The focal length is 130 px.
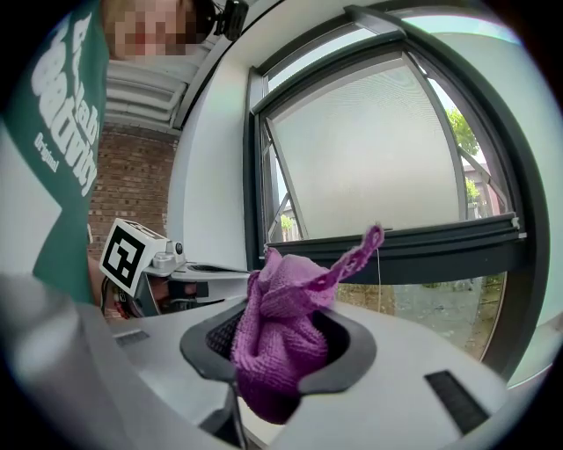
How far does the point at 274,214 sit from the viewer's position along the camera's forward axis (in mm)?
627

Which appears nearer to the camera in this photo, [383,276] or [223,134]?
[383,276]

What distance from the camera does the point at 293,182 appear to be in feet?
2.139

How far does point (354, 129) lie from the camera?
42.8 cm

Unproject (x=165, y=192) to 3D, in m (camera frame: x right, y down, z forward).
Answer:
(-1.200, -0.368, 1.092)

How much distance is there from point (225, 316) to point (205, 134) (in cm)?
64.0

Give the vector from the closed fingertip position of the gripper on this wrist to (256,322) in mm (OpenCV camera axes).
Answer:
(-8, 2, -39)

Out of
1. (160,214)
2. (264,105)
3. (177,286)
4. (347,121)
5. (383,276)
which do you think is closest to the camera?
(177,286)

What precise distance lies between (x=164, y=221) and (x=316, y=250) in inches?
57.07

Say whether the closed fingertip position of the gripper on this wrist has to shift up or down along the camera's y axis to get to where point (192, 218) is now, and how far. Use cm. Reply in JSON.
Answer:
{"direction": "up", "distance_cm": 8.3}

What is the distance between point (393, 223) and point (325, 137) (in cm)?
45.8

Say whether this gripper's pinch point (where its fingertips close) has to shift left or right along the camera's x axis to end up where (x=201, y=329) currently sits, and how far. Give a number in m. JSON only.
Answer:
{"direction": "left", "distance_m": 0.033}

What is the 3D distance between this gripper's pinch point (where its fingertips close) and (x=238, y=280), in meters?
0.063

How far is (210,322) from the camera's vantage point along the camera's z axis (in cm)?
5.7

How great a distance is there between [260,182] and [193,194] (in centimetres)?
26.4

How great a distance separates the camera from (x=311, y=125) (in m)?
0.531

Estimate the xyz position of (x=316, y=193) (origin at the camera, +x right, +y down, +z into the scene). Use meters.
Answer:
(0.158, -0.155, 0.590)

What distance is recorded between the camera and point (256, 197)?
541mm

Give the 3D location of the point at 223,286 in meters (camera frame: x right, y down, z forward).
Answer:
(-0.068, 0.069, 0.139)

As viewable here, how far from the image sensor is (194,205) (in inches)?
15.61

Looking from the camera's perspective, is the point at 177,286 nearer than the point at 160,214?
Yes

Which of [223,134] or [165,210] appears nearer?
[223,134]

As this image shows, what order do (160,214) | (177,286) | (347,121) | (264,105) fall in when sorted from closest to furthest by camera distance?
(177,286) → (347,121) → (264,105) → (160,214)

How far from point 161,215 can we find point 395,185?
174.5 cm

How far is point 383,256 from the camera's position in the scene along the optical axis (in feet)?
0.815

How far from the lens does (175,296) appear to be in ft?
0.366

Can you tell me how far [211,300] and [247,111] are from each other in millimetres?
860
